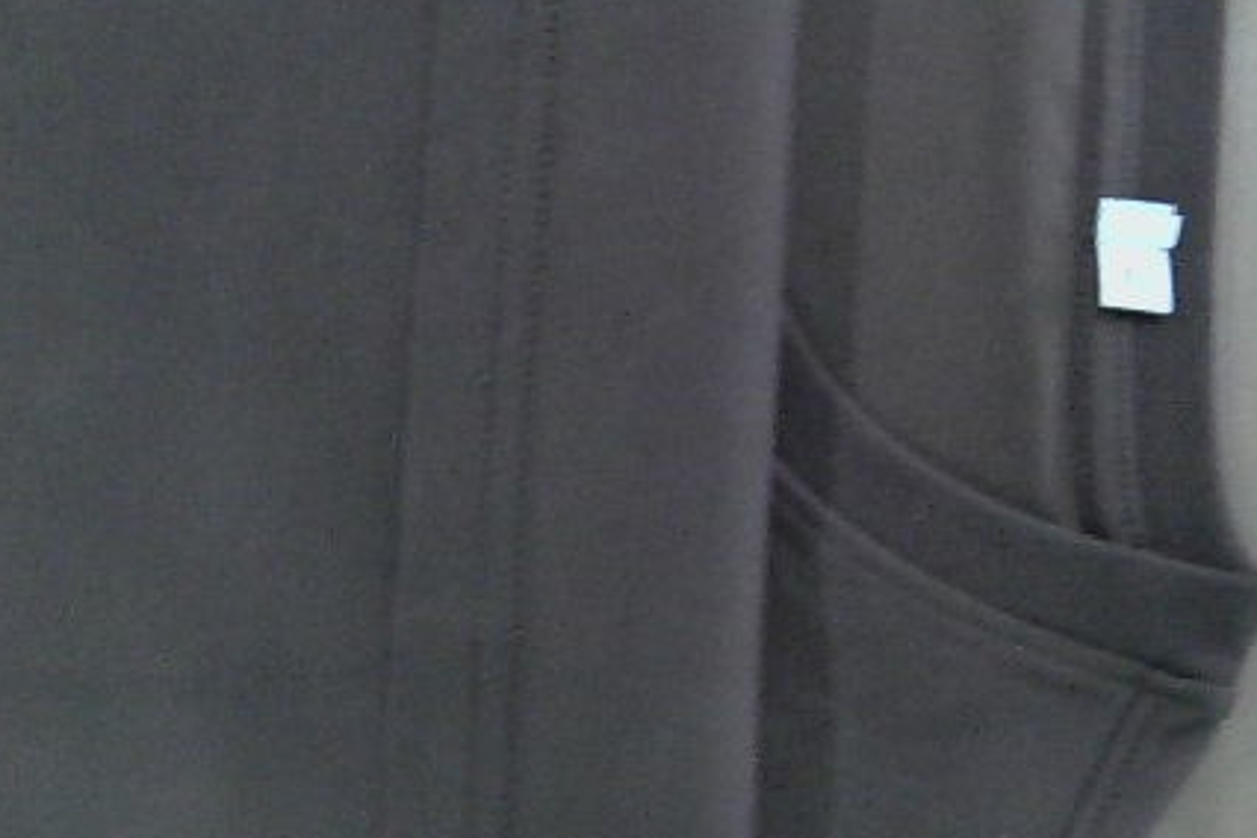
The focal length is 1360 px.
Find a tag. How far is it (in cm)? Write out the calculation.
Position in the image: (1140, 228)
Opposite edges: (1130, 308), (1141, 202)
Apparent span = √((1141 - 1130)² + (308 - 202)²) = 107 px
Physical span ≈ 1.8 cm
Distance from the camera = focal length × physical span / apparent span = 1360 × 1.8 / 107 = 22.9 cm
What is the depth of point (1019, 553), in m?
0.228
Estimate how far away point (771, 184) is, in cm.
23.4
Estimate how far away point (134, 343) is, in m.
0.236
